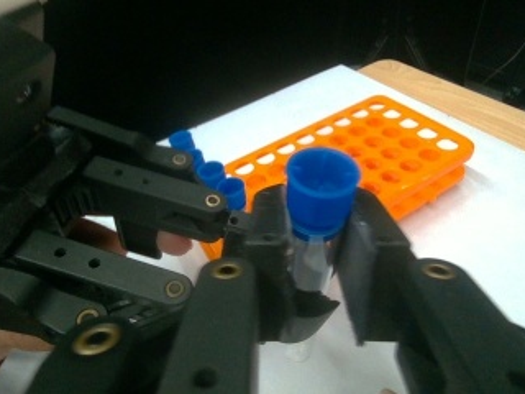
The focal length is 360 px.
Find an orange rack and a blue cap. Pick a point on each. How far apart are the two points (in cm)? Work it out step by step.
Orange rack: at (410, 153), depth ≈ 30.9 cm
Blue cap: at (324, 214), depth ≈ 8.2 cm
Gap in the image plane ≈ 11.4 cm
Depth gap = 30.9 − 8.2 = 22.7 cm
Straight-line distance = √(gap in the image plane² + depth gap²) = √(11.4² + 22.7²) = 25.4 cm
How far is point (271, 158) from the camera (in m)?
0.368
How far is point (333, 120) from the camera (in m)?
0.361
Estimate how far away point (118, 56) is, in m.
0.775
